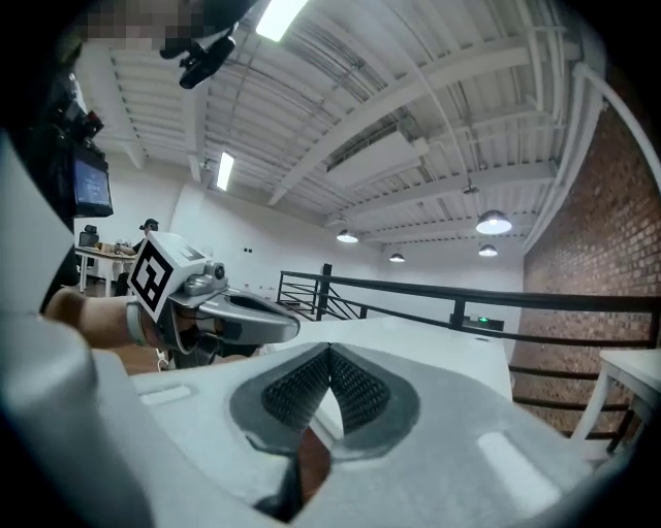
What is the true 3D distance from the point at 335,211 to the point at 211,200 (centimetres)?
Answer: 344.0
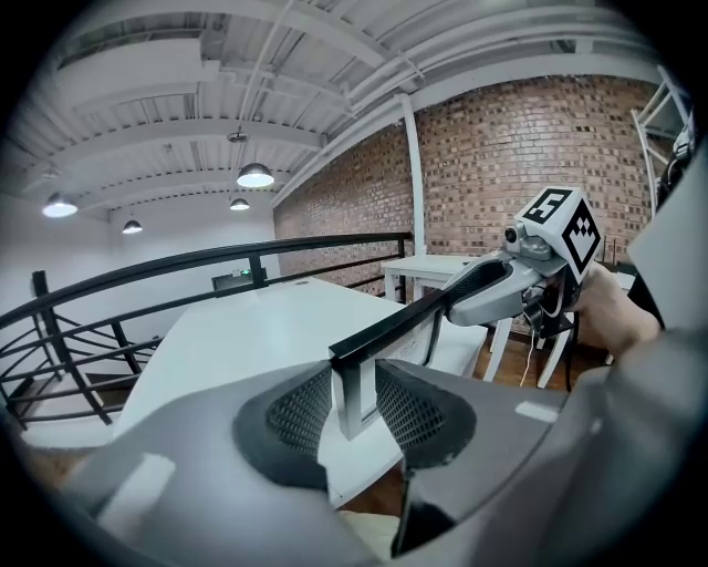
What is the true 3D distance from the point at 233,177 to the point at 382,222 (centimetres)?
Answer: 396.7
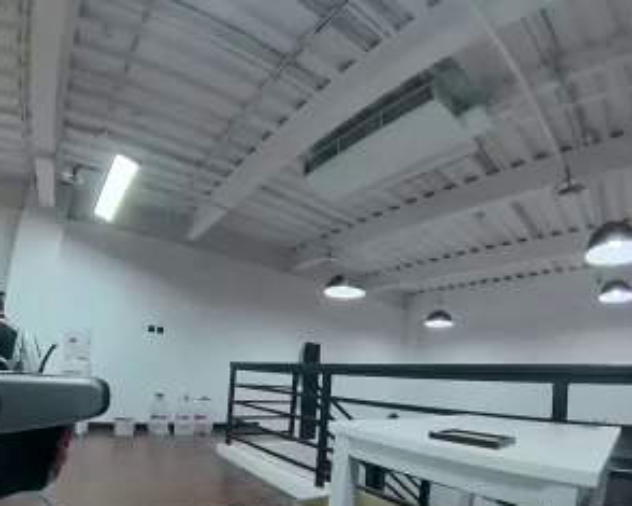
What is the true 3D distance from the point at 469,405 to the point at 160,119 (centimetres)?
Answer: 658.8
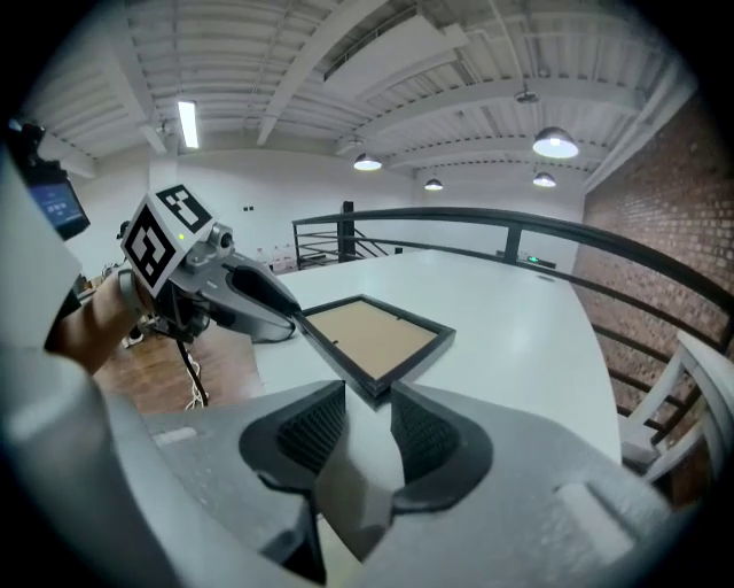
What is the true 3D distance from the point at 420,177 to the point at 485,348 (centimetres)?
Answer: 701.2
